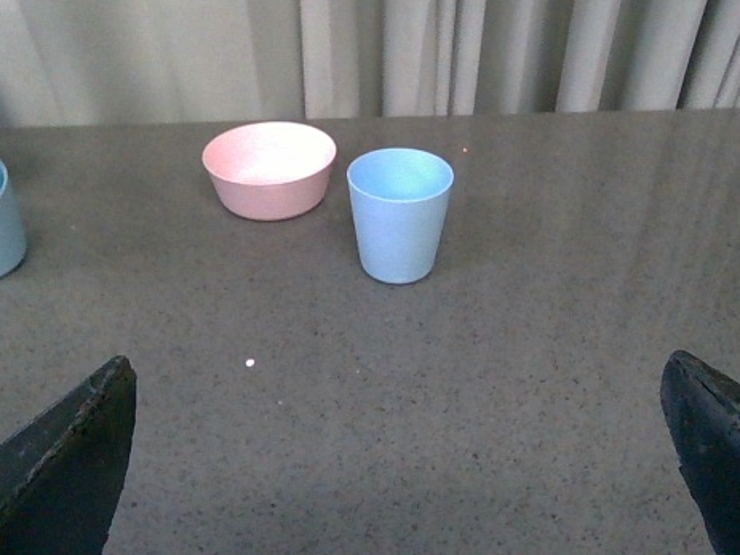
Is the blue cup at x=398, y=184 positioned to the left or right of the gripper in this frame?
right
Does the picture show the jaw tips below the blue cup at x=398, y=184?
yes
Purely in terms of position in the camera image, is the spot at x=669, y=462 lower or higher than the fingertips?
lower
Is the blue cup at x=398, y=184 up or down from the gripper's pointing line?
down
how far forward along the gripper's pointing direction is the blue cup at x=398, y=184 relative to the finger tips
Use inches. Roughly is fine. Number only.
15
